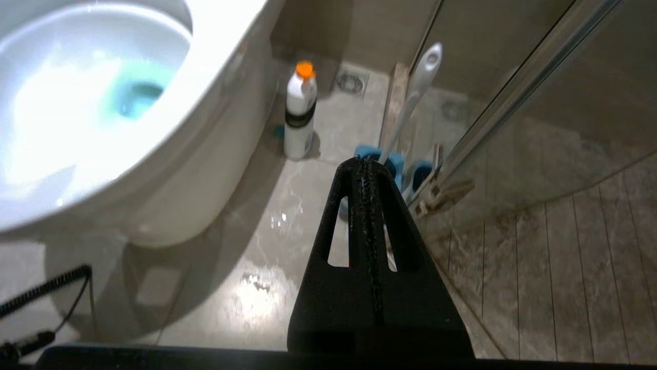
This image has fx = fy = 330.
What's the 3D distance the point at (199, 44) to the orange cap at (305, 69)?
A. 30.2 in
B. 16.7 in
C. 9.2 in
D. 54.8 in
C
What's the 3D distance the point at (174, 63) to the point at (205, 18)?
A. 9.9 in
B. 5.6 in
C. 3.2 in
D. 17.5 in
B
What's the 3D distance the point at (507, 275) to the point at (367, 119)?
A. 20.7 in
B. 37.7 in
A
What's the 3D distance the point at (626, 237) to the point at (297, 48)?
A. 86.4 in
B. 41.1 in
B
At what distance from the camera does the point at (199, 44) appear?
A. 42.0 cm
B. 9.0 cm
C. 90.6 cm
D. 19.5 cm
A
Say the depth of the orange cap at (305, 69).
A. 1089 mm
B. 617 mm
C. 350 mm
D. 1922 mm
B
